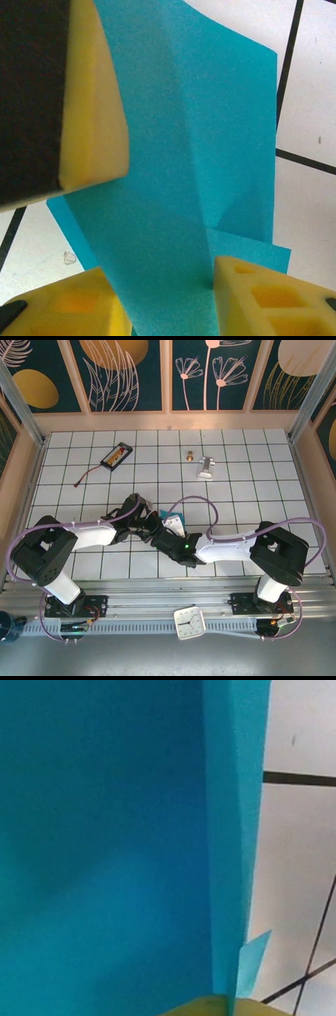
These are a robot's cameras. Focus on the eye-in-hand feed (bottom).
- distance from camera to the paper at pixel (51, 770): 101 mm
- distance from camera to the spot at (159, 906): 132 mm
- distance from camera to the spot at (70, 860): 112 mm
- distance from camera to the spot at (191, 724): 118 mm
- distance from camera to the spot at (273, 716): 160 mm
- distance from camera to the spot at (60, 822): 107 mm
